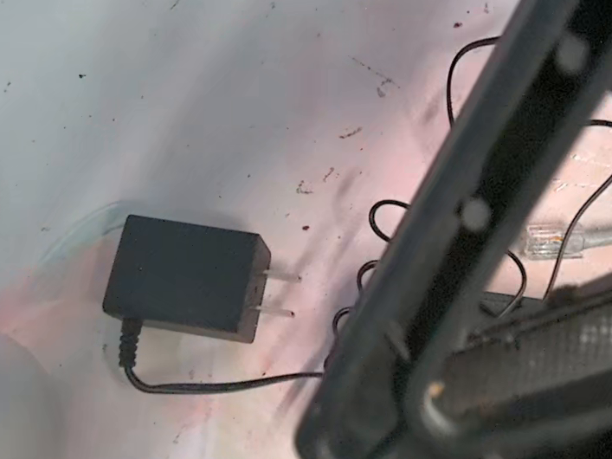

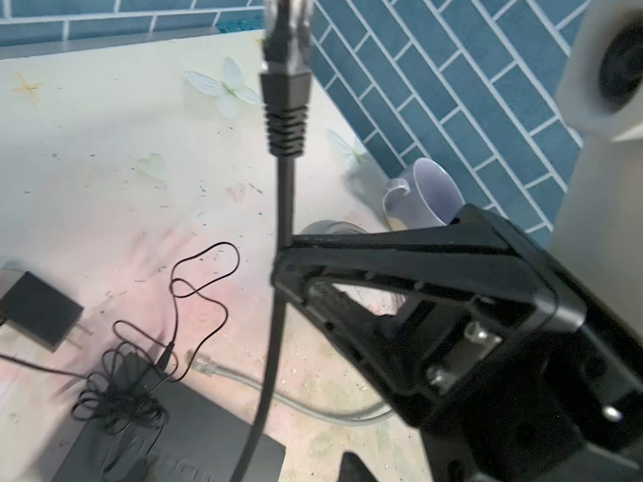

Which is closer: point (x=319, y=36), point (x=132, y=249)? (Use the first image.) Point (x=132, y=249)
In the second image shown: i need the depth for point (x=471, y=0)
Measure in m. Around 0.586m
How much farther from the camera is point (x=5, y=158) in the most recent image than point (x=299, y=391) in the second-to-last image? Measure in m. 0.039m
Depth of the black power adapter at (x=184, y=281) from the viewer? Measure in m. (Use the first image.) Around 0.215m
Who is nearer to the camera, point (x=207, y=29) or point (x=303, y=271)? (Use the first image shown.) Point (x=303, y=271)
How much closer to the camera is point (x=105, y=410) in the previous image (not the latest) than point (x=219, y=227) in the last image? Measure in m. 0.150m
